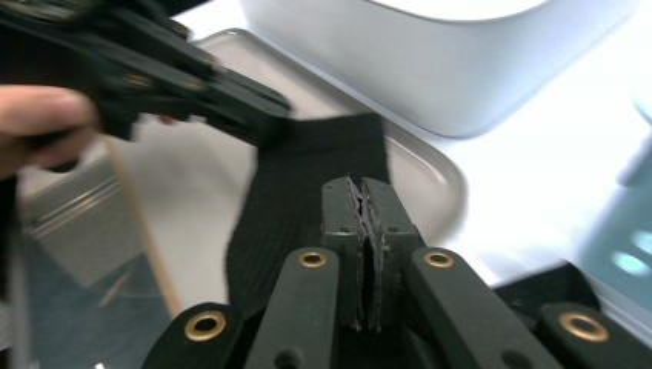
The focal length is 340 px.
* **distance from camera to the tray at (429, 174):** 18.9 centimetres.
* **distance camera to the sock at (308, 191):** 16.4 centimetres.
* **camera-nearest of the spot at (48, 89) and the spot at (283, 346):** The spot at (283, 346).
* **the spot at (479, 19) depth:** 14.1 centimetres.
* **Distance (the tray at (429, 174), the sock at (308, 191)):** 7.2 centimetres.
